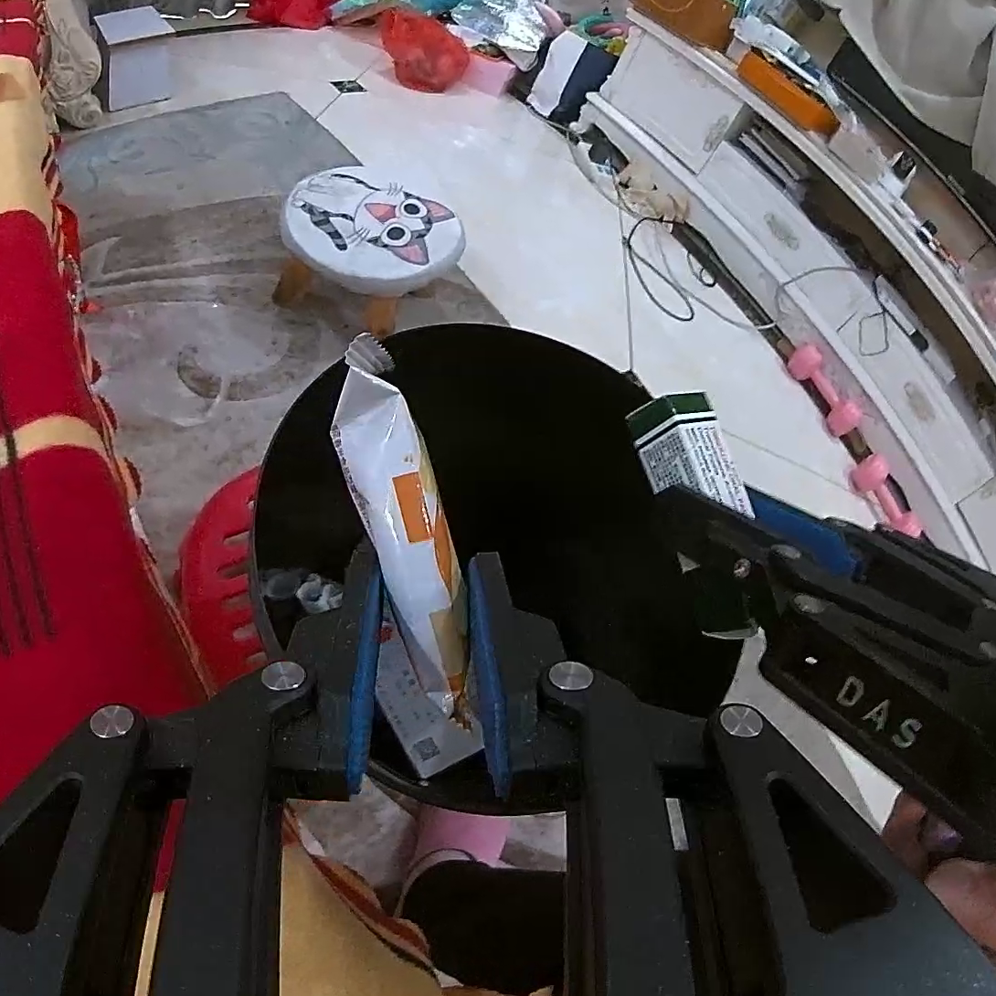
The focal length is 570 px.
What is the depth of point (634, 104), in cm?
129.7
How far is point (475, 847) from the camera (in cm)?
46.4
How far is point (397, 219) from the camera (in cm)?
75.9
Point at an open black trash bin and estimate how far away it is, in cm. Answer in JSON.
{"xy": [557, 424], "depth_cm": 27.3}
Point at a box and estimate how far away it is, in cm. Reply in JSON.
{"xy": [689, 446], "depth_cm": 15.5}
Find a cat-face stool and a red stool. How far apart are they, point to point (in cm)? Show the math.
Cat-face stool: pixel (370, 224), depth: about 74.3 cm
Red stool: pixel (218, 560), depth: about 40.7 cm
Gap across the image: about 39.9 cm
Depth gap = 74.3 - 40.7 = 33.6 cm
Total distance = sqrt(gap across the image^2 + depth gap^2) = sqrt(39.9^2 + 33.6^2) = 52.2 cm
